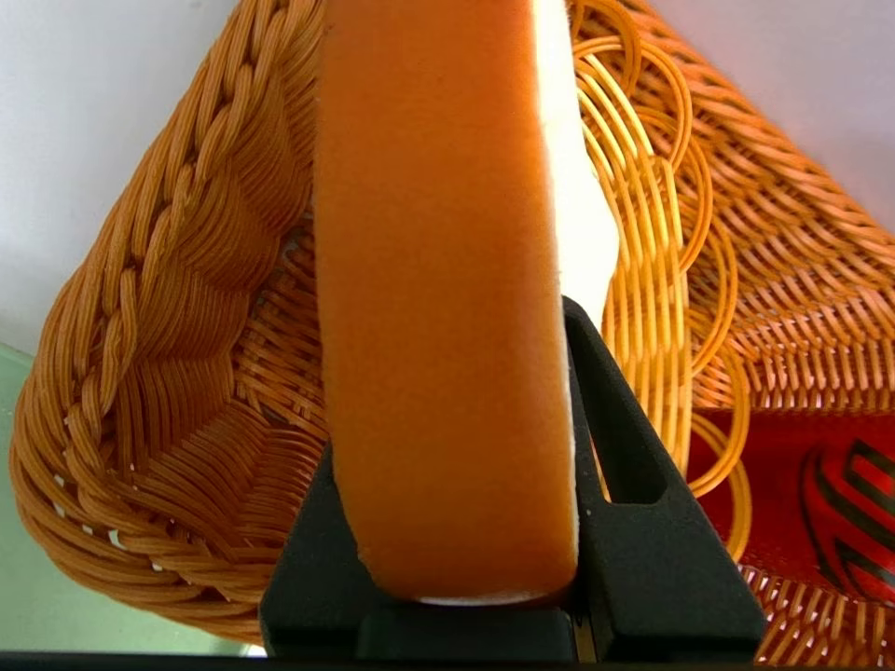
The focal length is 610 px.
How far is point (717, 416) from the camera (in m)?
0.207
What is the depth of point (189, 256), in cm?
13.5
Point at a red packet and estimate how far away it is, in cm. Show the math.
Pixel: (855, 512)
Opposite edges: (877, 414), (877, 603)
Span in pixels = 603 - 414 = 189 px
Real span ~ 5.1 cm
Distance = focal length * real span / span in pixels = 610 * 5.1 / 189 = 16.5 cm
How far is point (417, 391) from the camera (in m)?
0.051
